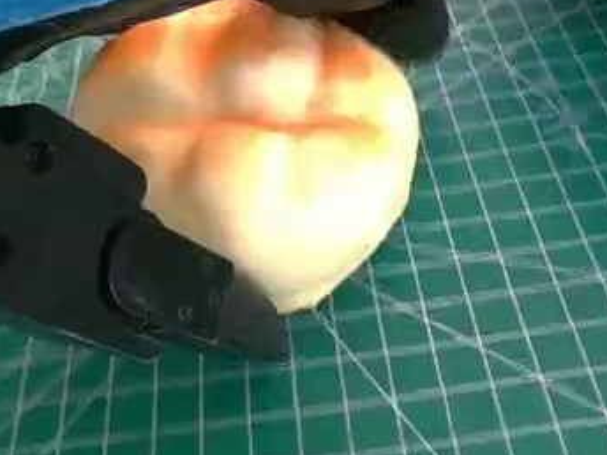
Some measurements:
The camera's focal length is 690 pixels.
Q: What is the depth value of point [194, 138] (m)?
A: 0.128 meters.
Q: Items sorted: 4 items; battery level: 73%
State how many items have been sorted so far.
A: So far, 4 items have been sorted.
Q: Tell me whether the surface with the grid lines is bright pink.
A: No, the surface with the grid lines is green.
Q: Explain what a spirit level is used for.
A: A spirit level is used to check whether a surface is perfectly horizontal or vertical.
Q: What is the distance between the camera and point [263, 99] (m)?
A: 0.129 meters.
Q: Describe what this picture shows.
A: Black gripper parts are beside a pale, rounded, bread-like object with orange-brown patches, above a green mat with white grid lines.
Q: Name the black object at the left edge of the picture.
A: Part of a robot gripper
